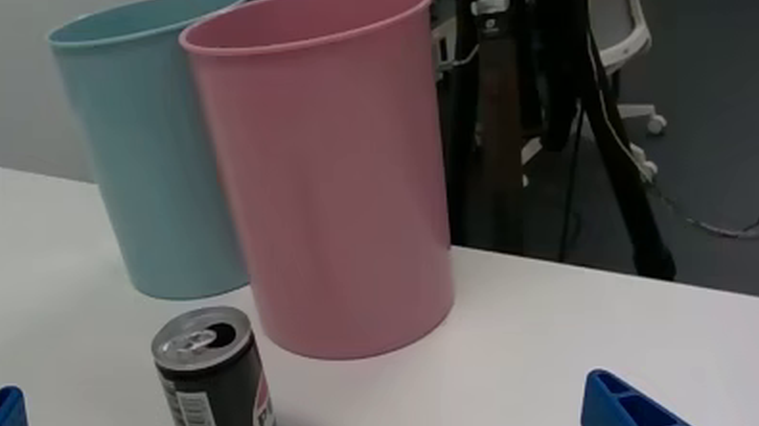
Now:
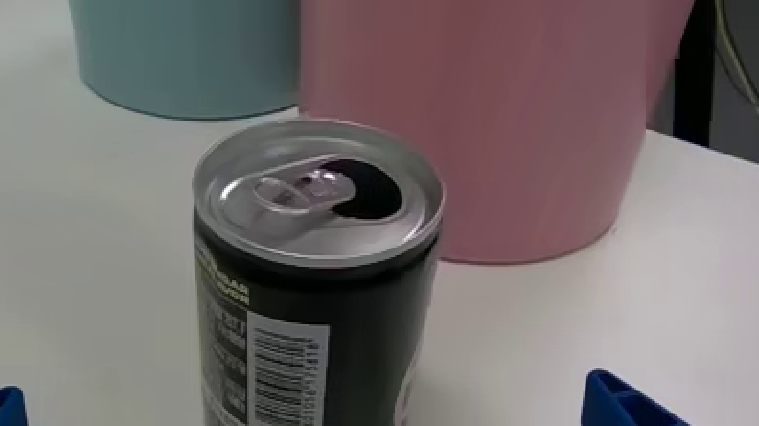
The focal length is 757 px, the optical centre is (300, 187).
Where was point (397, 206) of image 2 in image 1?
[233, 337]
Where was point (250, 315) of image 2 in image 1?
[177, 393]
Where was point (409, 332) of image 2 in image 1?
[246, 391]
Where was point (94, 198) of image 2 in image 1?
[140, 356]
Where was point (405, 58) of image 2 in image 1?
[279, 255]
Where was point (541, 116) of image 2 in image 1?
[355, 272]
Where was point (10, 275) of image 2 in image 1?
[96, 406]
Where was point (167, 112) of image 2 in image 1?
[181, 295]
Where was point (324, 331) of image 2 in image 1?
[204, 394]
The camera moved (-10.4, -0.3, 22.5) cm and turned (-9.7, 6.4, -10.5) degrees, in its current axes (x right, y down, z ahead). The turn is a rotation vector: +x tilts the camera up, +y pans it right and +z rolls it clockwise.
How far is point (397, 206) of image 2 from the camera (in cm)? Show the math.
Same point in image 1: (233, 337)
Lens distortion: small
Without the rotation = (233, 337) rotated by (9.7, -6.4, 10.5) degrees = (134, 187)
Shift in x = 134 - 397 = -263 px
Pixels from centre = 134 - 300 = -166 px
Depth = (focal length * move right - pixels from centre * move ahead) / shift = (757 * (-10.4) - (-166) * 22.5) / (-263) = (-7872.8 - (-3735)) / (-263) = -4137.8 / (-263) = 15.7 cm
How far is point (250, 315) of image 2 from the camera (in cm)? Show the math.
Same point in image 1: (177, 393)
Lens distortion: small
Without the rotation = (177, 393) rotated by (9.7, -6.4, 10.5) degrees = (69, 231)
Shift in x = 69 - 250 = -181 px
Pixels from centre = 69 - 300 = -231 px
Depth = (focal length * move right - pixels from centre * move ahead) / shift = (757 * (-10.4) - (-231) * 22.5) / (-181) = (-7872.8 - (-5197.5)) / (-181) = -2675.3 / (-181) = 14.8 cm
